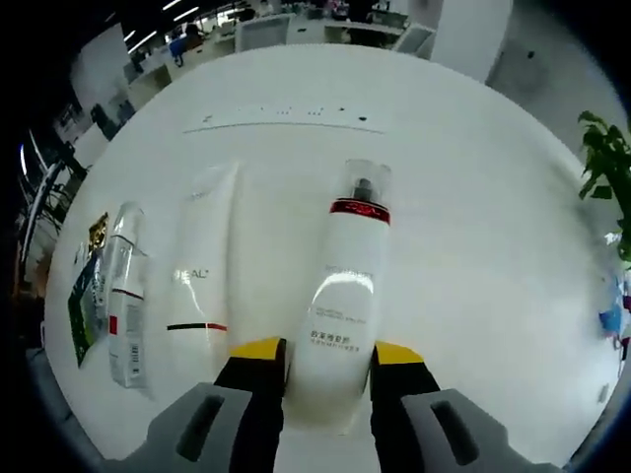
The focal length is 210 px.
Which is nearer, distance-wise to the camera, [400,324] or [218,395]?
[218,395]

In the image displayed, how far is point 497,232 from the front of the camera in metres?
0.160

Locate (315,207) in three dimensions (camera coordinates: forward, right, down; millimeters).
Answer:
(165, -11, -31)

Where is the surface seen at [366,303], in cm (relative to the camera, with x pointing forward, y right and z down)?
(9.9, 1.9, 2.8)

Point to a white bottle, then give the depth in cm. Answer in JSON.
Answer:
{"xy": [341, 304], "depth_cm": 9.8}

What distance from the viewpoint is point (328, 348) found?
0.291 ft

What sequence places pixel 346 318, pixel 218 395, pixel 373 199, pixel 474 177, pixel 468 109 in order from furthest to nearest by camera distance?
pixel 468 109, pixel 474 177, pixel 373 199, pixel 346 318, pixel 218 395

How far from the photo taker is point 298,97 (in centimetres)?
24.9

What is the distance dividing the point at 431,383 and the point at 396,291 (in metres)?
0.079

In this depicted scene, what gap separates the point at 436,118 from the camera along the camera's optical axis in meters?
0.237

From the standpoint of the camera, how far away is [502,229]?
16.2cm

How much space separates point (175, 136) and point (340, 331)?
13.76 inches

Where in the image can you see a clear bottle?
(122, 301)

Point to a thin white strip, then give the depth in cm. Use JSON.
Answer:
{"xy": [286, 118], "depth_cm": 22.1}

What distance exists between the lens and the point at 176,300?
0.340ft

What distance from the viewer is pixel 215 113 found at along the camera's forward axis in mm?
241

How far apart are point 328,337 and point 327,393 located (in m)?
0.028

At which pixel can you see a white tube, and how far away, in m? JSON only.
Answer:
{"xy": [199, 281], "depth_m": 0.110}

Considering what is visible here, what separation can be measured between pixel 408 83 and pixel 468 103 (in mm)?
142

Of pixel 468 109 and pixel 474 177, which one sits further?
pixel 468 109

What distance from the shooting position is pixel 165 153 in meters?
0.208
